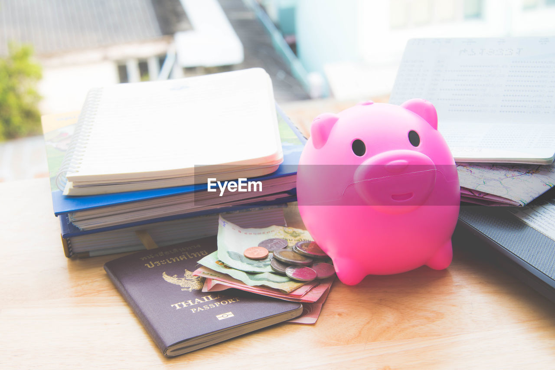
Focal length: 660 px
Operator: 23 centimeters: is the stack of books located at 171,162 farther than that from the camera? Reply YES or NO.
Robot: YES
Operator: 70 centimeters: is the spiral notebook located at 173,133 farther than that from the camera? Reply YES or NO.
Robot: NO
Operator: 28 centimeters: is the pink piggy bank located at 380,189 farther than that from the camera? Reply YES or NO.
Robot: YES
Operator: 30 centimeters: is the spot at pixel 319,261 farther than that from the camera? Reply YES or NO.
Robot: YES
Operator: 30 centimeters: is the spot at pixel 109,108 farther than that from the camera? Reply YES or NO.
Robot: YES
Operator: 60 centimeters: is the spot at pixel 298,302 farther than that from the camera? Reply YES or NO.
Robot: NO
